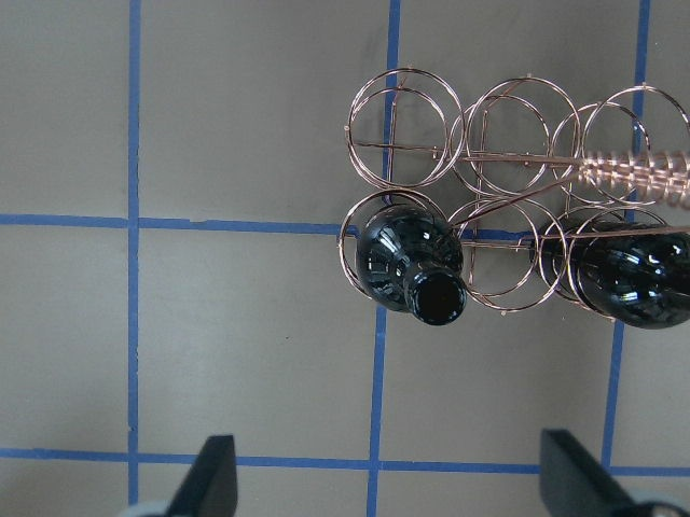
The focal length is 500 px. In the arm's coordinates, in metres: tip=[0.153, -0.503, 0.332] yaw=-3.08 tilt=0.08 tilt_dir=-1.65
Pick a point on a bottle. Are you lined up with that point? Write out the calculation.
Bottle: at (408, 247)
Spot straight below the gripper: (357, 305)
Offset right in the image ≈ 0.029 m
Offset up in the image ≈ 0.059 m
Image right, in the arm's axes = (cos(yaw), sin(yaw)) = (cos(-3.08), sin(-3.08)) = (-0.998, -0.062)
Image up, in the arm's axes = (-sin(yaw), cos(yaw)) = (0.062, -0.998)
Move = offset right * image right + offset up * image up = 0.029 * (-0.998, -0.062) + 0.059 * (0.062, -0.998) = (-0.025, -0.061) m
Goal = tip + move = (0.153, -0.503) + (-0.025, -0.061) = (0.128, -0.564) m
Distance to move = sqrt((-0.025)^2 + (-0.061)^2) = 0.066 m
Lined up (within 0.02 m)? 0.066 >= 0.02, so no
